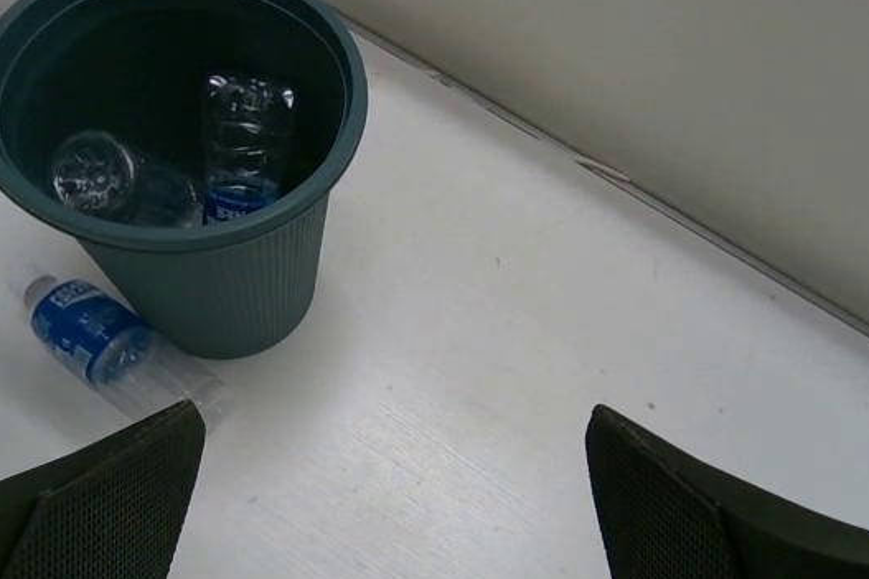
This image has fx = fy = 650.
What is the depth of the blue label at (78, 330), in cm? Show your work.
Real size ~ 6.0 cm
Edges: (55, 352), (112, 300)
Apparent size = sqrt((112 - 55)**2 + (352 - 300)**2) = 77 px
Distance = focal length * real size / apparent size = 650 * 6.0 / 77 = 50.6 cm
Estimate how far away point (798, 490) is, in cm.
57.7
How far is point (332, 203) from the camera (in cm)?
66.0
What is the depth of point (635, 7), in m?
0.58
